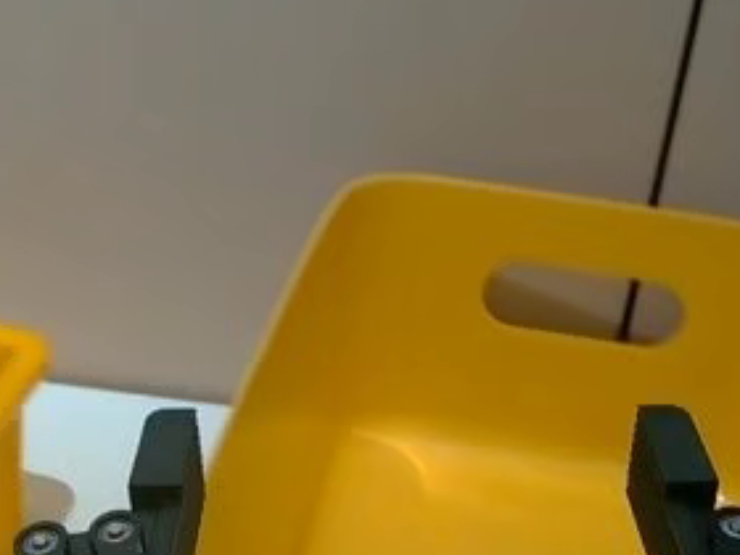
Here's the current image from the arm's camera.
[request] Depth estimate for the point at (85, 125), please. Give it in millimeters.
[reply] Around 417mm.
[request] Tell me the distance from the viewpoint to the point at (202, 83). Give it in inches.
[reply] It's about 16.0in away.
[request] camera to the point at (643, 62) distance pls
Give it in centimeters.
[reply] Looks like 39.5cm.
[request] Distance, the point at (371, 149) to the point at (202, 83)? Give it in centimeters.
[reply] About 7.2cm, straight-line.
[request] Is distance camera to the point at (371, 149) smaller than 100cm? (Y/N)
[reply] Y.
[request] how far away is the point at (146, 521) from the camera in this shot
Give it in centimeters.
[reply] Approximately 15.1cm.
